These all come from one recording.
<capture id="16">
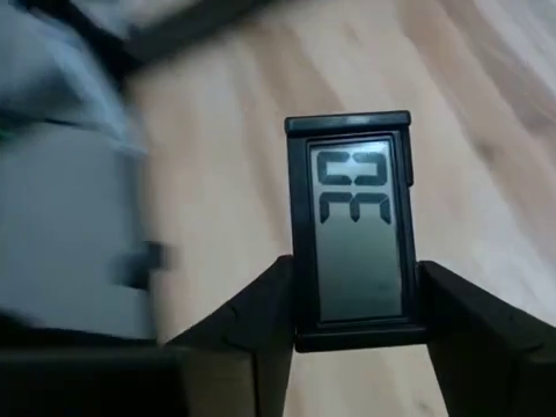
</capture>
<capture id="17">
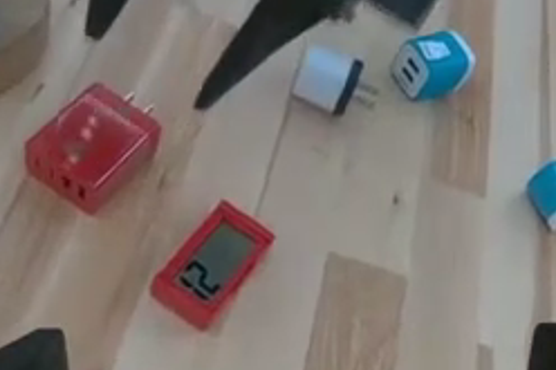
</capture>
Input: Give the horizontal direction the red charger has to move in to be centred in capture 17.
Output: Right.
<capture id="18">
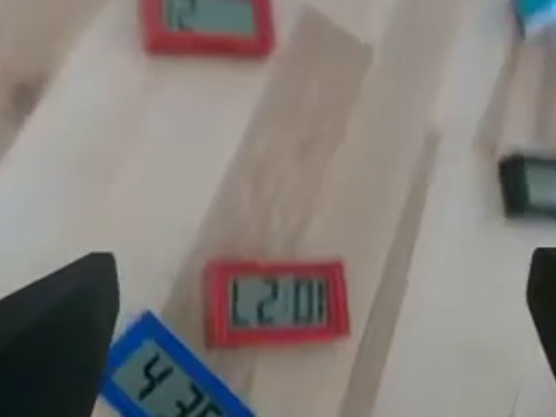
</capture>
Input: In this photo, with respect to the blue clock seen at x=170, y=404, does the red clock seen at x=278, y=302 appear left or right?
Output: Right.
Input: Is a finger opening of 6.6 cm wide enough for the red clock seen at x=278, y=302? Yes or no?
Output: Yes.
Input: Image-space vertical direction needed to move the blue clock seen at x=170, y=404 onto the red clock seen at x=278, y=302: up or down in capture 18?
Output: Up.
